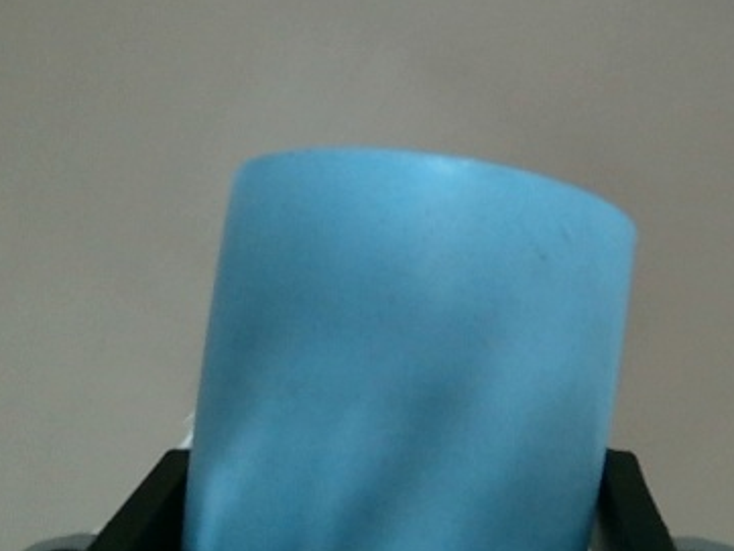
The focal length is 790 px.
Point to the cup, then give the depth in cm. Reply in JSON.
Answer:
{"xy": [401, 427], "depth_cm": 13.0}

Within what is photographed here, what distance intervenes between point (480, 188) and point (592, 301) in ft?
0.102

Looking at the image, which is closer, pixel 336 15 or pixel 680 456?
pixel 336 15

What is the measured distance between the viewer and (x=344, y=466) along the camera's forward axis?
13.1 cm

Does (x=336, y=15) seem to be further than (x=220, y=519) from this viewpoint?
Yes

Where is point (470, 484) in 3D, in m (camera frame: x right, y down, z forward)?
(0.017, 0.034, 0.131)

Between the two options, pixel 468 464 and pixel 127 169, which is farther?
pixel 127 169

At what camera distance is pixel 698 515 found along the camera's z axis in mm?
568

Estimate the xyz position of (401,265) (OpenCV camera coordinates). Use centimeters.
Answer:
(0.6, -0.2, 13.0)

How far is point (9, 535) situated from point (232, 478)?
0.723 meters

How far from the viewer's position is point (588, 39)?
0.426 m

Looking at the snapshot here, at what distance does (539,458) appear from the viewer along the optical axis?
13.6cm

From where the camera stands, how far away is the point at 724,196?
0.449 meters

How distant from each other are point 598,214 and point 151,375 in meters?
0.537

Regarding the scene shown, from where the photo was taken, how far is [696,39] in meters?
0.411

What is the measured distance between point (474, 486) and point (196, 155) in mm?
431

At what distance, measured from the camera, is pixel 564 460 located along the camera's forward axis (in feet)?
0.455

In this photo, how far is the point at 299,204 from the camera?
0.134m
